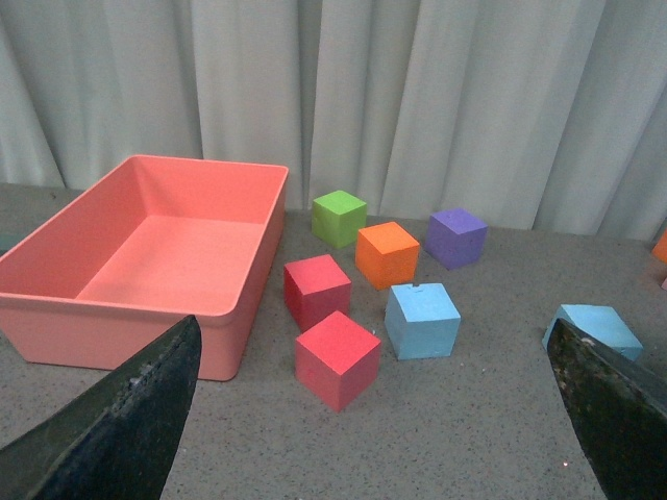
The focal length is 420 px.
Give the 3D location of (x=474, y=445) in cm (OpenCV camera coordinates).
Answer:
(12.9, 17.2, 37.6)

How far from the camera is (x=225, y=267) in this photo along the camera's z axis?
0.58 m

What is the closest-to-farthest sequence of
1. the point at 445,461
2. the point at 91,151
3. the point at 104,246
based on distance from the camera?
the point at 445,461, the point at 104,246, the point at 91,151

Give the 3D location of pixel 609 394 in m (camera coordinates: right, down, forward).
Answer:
(0.053, 0.027, 0.079)

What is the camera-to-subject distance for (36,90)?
679 millimetres

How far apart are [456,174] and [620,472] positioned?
0.65 metres

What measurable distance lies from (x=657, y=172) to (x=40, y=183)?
1.06 m

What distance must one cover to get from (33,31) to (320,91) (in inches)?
17.69

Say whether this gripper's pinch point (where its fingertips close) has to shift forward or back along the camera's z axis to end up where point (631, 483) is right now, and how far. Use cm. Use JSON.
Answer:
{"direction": "back", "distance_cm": 2.6}

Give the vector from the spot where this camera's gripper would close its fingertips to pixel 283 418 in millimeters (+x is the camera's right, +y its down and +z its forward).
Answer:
(-56, 133, 287)

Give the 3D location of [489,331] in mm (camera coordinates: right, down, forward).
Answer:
(190, 92, 503)

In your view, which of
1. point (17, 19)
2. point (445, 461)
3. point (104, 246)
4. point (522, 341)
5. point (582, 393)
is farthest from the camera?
point (17, 19)

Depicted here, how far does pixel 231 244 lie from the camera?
0.63 m

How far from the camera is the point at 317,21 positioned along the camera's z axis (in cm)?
58.1

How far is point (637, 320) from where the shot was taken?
538 millimetres

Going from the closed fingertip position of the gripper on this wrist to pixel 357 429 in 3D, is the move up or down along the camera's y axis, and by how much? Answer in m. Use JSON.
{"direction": "down", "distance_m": 0.142}

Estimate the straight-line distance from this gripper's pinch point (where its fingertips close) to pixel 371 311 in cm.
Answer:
42.4

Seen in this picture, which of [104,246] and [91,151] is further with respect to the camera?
[91,151]

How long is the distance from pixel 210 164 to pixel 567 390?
0.61 meters

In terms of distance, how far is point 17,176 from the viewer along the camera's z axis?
75.6 centimetres

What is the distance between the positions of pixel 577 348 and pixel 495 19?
0.60 m

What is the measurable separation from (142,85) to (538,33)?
57.1cm

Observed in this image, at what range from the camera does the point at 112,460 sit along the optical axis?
6.7cm

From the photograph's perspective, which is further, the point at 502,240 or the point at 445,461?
the point at 502,240

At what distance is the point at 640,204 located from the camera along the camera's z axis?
696mm

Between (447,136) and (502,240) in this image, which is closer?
(447,136)

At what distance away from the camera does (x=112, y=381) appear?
7.4 cm
